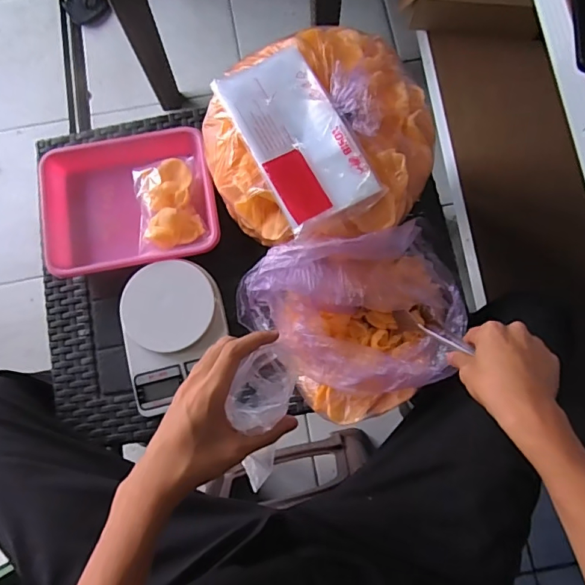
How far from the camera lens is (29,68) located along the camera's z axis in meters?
1.192

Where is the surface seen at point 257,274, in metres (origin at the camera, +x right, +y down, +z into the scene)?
(-0.039, -0.020, 0.509)

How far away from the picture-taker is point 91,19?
1.190 metres

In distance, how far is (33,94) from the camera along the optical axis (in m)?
1.166

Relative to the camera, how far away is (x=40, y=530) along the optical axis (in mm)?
457

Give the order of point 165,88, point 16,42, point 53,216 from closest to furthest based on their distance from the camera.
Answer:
1. point 53,216
2. point 165,88
3. point 16,42

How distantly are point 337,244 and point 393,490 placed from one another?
10.04 inches

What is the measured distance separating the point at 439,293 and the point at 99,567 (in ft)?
1.387

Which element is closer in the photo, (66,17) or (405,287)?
(405,287)

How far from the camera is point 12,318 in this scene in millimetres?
1097

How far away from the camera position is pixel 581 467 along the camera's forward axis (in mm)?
341

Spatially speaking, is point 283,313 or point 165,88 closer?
point 283,313

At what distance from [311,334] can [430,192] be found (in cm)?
28.3

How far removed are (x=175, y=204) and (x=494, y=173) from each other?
2.029 feet

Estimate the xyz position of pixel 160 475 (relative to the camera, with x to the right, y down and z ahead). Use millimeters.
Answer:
(-98, 137, 345)

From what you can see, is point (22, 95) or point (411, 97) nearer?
point (411, 97)

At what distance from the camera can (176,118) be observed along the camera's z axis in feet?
2.183

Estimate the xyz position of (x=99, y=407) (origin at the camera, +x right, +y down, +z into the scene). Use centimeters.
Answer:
(-24.5, 14.6, 58.3)

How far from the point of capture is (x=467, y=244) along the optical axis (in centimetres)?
88.3

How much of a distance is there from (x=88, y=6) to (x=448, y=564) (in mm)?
1426

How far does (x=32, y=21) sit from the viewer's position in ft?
3.984

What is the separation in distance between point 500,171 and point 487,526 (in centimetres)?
67.3

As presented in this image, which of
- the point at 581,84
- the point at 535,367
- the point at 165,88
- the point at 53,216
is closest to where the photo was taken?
the point at 535,367
